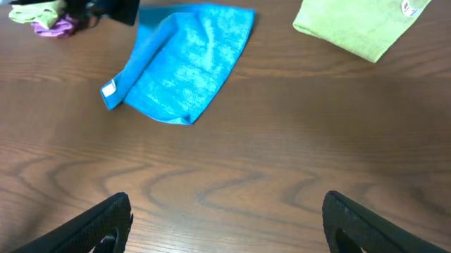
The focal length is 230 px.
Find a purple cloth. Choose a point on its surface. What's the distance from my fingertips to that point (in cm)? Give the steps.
Where the fingertips would meet: pixel (222, 209), depth: about 9.5 cm
Purple cloth: pixel (61, 30), depth: about 55.3 cm
Ahead = object depth - fingertip depth = 55.3 - 9.5 = 45.8 cm
Right of the fingertips: about -39.5 cm
Down from the fingertips: about -26.7 cm
Total distance = sqrt(ahead^2 + right^2 + down^2) = sqrt(45.8^2 + (-39.5)^2 + (-26.7)^2) = 66.1 cm
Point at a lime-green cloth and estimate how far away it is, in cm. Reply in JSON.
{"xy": [43, 13], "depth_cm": 51.9}
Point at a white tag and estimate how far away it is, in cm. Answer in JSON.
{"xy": [108, 90], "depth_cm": 45.9}
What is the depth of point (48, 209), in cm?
41.6
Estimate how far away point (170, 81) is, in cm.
46.5
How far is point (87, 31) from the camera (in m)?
0.58
